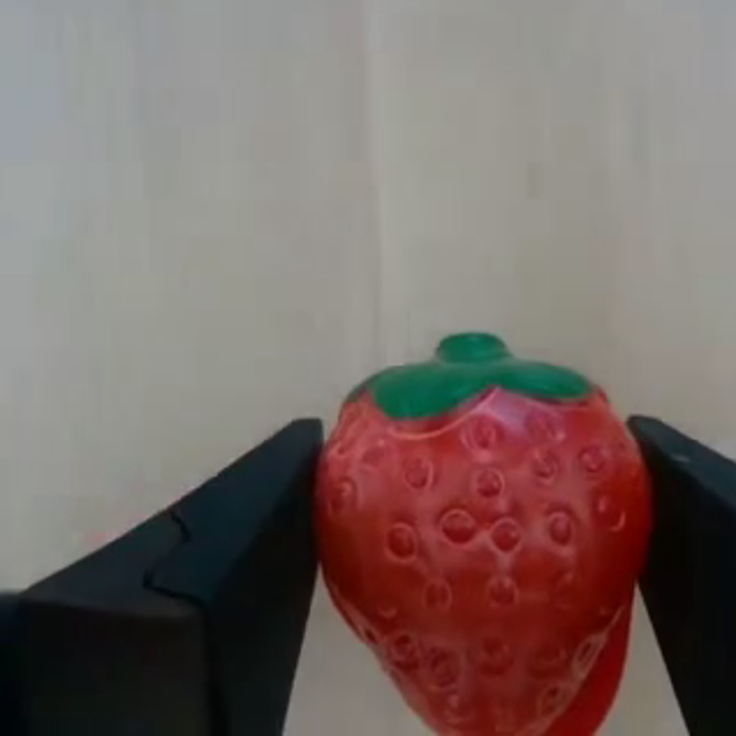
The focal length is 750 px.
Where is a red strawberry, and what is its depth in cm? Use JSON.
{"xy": [484, 540], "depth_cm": 8.7}
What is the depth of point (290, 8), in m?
0.180
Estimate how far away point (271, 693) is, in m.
0.082
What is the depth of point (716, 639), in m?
0.079
